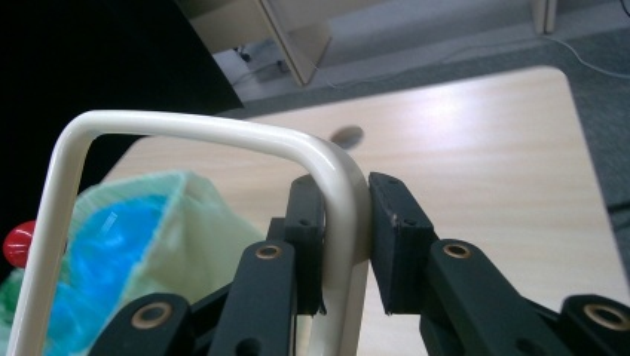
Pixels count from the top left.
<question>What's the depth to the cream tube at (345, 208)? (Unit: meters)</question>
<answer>0.086 m</answer>
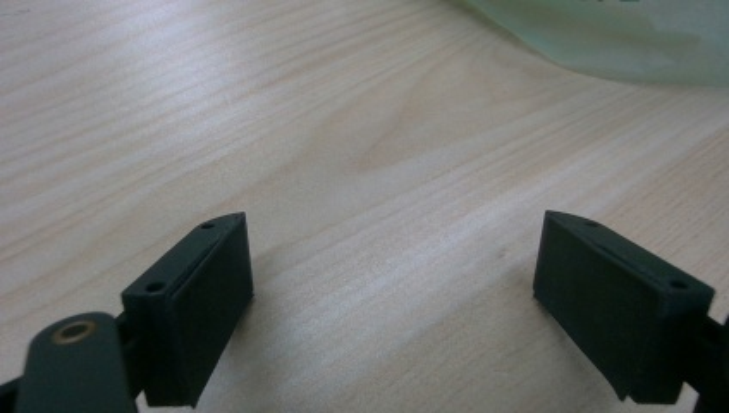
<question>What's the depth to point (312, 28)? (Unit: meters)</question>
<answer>0.160 m</answer>
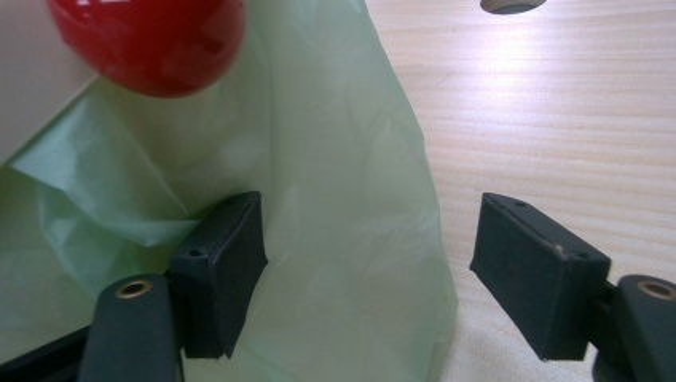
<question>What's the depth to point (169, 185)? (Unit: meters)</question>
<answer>0.069 m</answer>
